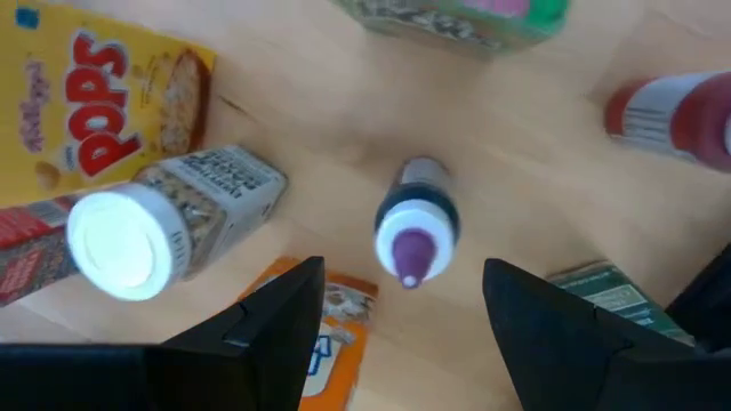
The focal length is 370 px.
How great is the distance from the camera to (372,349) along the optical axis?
0.261 meters

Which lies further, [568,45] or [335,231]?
[335,231]

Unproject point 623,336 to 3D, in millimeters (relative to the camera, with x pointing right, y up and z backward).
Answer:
(43, -22, -62)

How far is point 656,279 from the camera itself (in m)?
0.212

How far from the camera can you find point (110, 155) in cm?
16.8

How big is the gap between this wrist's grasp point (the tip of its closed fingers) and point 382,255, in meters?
0.025

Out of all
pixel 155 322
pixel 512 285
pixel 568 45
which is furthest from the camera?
pixel 155 322

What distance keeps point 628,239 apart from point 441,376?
5.81 inches

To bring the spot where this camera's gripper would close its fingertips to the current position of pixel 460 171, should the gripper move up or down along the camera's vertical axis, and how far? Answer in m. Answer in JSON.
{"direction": "up", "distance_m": 0.041}

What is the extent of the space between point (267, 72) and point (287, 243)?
108mm

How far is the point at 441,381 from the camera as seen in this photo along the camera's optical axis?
0.258 meters

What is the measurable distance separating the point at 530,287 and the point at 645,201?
0.545 ft

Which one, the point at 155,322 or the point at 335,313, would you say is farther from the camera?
the point at 155,322

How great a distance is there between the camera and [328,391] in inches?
6.29

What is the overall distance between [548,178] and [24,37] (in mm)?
233

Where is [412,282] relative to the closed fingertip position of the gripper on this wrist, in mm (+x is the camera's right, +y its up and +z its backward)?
(4, -5, -11)

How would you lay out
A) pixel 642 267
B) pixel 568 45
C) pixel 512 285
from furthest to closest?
1. pixel 642 267
2. pixel 568 45
3. pixel 512 285

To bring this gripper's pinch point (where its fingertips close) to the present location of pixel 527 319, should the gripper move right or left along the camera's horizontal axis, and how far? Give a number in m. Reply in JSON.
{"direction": "right", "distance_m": 0.025}

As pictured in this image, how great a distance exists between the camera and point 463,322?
242 millimetres

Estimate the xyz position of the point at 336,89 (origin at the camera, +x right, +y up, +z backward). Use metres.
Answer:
(-0.019, 0.069, -0.214)

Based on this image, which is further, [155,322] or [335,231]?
[155,322]

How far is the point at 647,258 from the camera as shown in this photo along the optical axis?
0.210m

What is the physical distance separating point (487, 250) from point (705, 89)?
12.7cm

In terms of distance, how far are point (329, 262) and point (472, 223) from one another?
0.095 m

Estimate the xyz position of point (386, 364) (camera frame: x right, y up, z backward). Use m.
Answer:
(0.013, -0.111, -0.262)

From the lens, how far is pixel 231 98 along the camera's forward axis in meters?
0.226

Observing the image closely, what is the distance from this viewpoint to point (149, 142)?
0.618 ft
